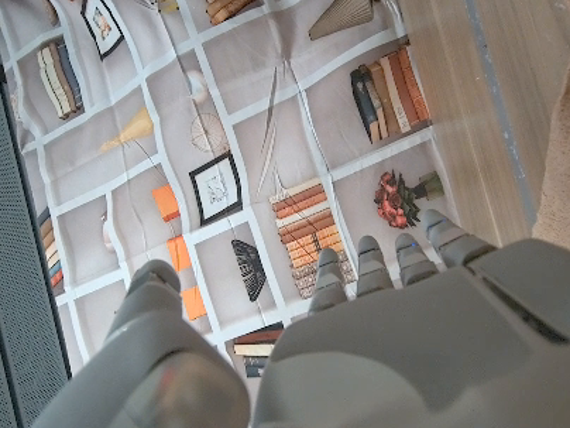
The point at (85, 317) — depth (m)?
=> About 0.729 metres.
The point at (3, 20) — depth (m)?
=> About 0.809 metres.
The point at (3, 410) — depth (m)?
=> About 1.225 metres.
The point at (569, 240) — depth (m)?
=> About 0.190 metres.
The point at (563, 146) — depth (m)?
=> About 0.163 metres.
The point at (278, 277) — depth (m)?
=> About 0.590 metres.
